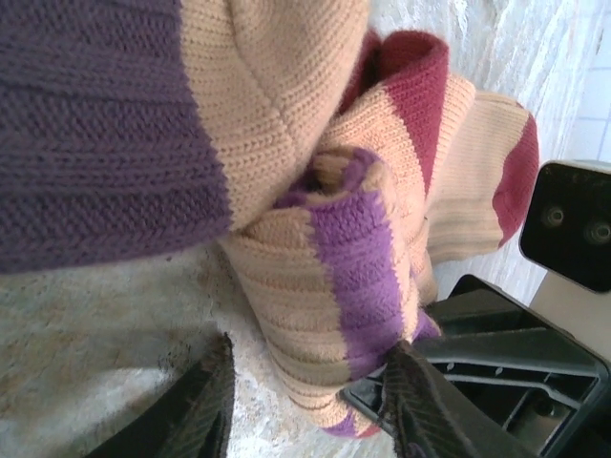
what depth is the purple-and-tan striped cuff at (353, 259) at
Roughly 0.073 metres from the viewpoint.
Tell me the distance between the camera and the dark purple sock at (87, 125).
The camera is 0.051 metres from the dark purple sock at (87, 125).
What's the difference between how far the point at (384, 419) is and how far the point at (200, 30) is from the camera?
The point at (384, 419) sits 0.048 metres further back.
For this image, is the point at (416, 416) less than 0.1 metres away from the camera?
Yes.
